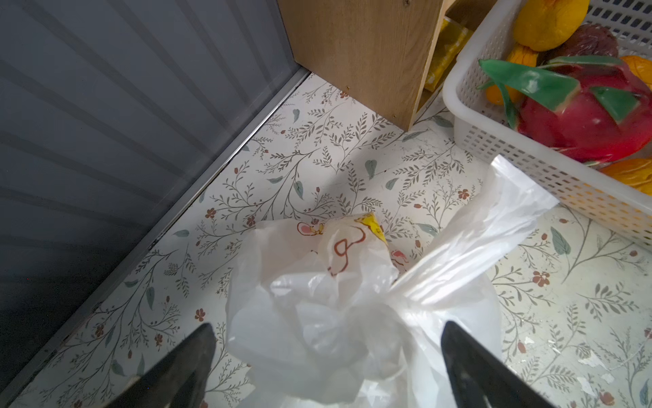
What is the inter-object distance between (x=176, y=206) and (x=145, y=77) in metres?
0.20

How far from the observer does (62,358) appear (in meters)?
0.36

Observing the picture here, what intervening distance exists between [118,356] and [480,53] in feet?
2.06

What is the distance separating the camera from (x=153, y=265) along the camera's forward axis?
0.38 meters

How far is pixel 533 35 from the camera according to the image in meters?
0.29

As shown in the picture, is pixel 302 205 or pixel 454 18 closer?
pixel 302 205

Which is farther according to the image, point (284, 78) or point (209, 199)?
point (284, 78)

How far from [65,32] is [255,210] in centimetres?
26.3

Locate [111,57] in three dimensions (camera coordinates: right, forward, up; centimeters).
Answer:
(-24.1, 25.6, 15.4)

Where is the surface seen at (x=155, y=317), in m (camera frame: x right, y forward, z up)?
(-0.263, 0.351, -0.162)

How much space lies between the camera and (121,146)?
1.022 ft

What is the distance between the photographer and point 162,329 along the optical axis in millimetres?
344

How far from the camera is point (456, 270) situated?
0.14 metres

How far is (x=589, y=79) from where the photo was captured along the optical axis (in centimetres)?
23.2

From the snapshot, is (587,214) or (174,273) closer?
(587,214)

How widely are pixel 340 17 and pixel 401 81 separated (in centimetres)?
10.9

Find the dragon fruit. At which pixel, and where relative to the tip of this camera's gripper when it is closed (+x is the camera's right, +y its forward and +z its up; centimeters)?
[581,120], offset (26.9, 14.5, 13.4)

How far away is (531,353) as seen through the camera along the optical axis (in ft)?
0.85
